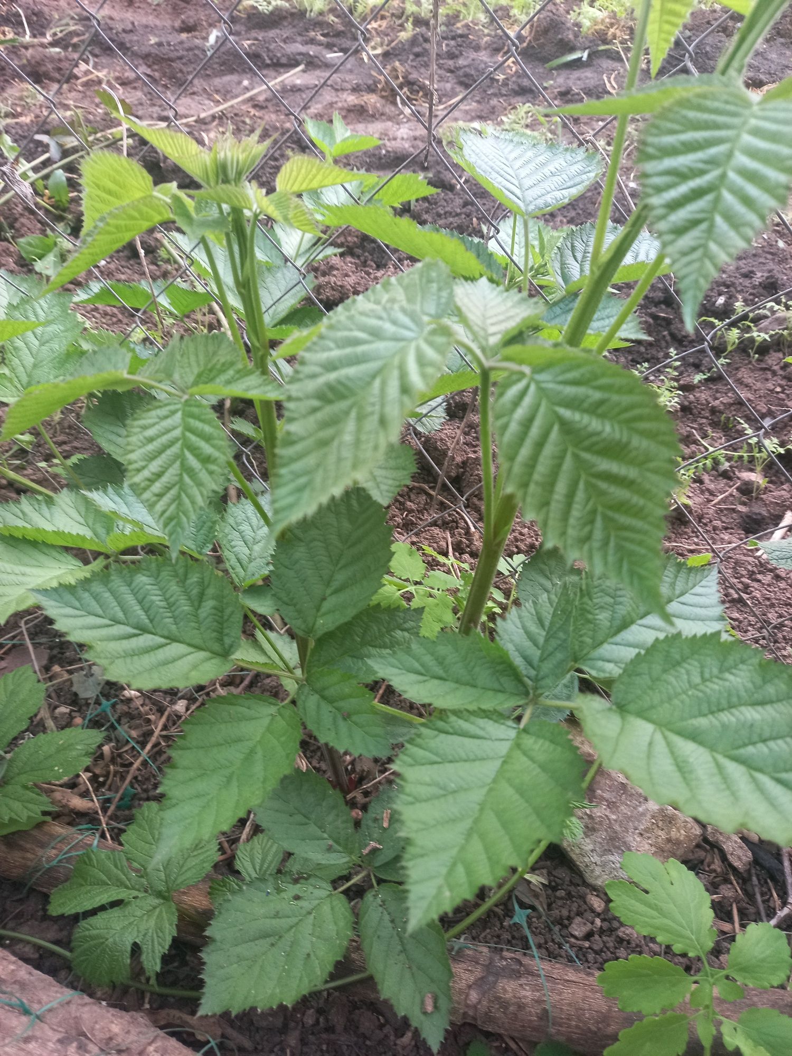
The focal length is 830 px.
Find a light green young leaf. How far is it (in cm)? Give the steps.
Pixel: (589, 462)
Opposite edges: (534, 346), (657, 608)
Span in the image = √((657 - 534)² + (608 - 346)²) = 289 px
True span ≈ 8.3 cm
Depth = focal length · true span / span in the image = 830 · 8.3 / 289 = 23.8 cm
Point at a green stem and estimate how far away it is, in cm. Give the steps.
Pixel: (513, 877)
Opposite edges: (450, 939), (597, 759)
Span in the image = √((597 - 450)² + (939 - 759)²) = 232 px
True span ≈ 9.9 cm
Depth = focal length · true span / span in the image = 830 · 9.9 / 232 = 35.4 cm
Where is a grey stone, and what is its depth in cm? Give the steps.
Pixel: (625, 829)
Opposite edges: (564, 840), (698, 825)
Span in the image = √((698 - 564)² + (840 - 825)²) = 135 px
True span ≈ 7.2 cm
Depth = focal length · true span / span in the image = 830 · 7.2 / 135 = 44.3 cm
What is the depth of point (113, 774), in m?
0.473
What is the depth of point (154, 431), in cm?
27.9
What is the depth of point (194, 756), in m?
0.292
